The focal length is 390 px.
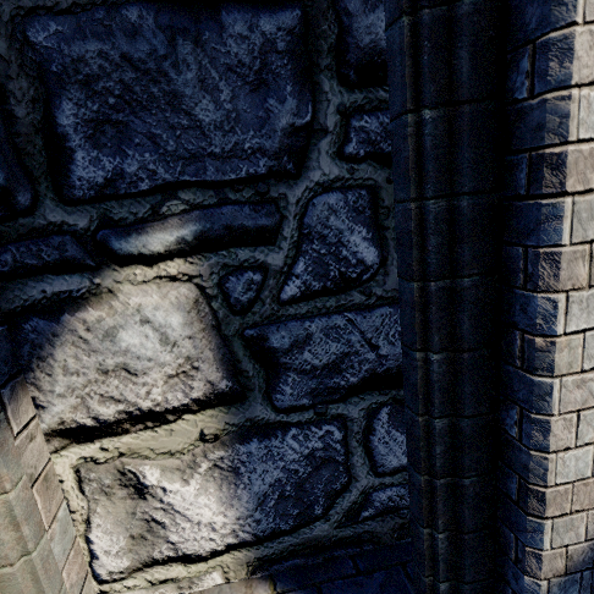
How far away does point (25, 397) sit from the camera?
1.27 m

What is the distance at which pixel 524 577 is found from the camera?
113 centimetres

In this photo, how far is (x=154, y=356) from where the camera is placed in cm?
138

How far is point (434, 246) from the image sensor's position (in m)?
1.00

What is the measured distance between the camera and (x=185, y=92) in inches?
48.3

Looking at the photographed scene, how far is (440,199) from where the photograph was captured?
0.98 metres

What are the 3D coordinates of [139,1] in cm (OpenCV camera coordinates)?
(-47, -86, 115)

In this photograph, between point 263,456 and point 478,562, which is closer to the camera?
point 478,562

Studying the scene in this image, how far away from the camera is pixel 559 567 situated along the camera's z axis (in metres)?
1.11

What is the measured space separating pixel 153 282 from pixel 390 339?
92 cm

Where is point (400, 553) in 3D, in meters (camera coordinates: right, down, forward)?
(0.46, 1.15, 1.74)

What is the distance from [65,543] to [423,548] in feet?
4.18

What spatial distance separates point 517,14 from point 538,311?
63cm

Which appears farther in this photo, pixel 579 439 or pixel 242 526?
pixel 242 526

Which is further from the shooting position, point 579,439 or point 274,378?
point 274,378

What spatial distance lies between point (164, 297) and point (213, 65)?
757 millimetres

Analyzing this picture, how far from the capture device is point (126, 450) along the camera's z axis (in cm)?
143

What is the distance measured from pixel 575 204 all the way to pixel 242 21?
105 cm

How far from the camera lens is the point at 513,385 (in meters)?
1.06

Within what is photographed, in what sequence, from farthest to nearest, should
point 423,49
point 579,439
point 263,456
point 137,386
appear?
point 263,456
point 137,386
point 579,439
point 423,49

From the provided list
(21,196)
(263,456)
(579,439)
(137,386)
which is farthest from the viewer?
(263,456)

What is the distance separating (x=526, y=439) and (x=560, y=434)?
7 centimetres

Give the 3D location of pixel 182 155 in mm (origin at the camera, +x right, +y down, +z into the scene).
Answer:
(-375, -455, 1261)
